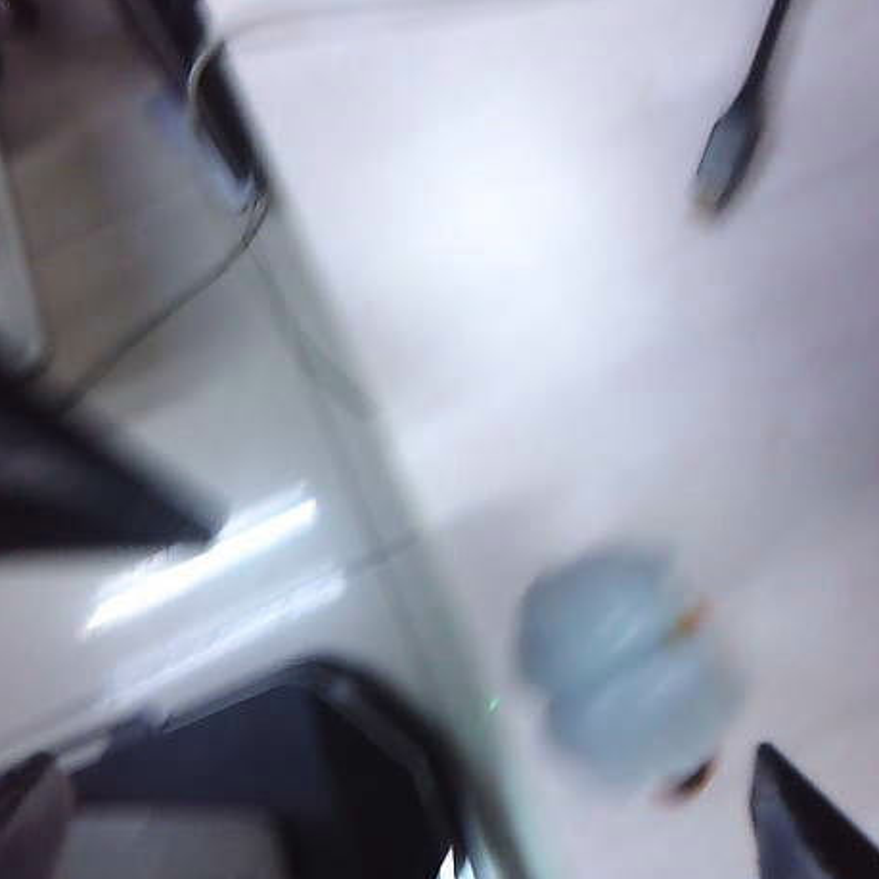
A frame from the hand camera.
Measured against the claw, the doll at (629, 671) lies right.
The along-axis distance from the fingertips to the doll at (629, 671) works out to 4.1 centimetres.
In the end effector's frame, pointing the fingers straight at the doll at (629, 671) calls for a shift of 3.0 centimetres right and 3.0 centimetres down.
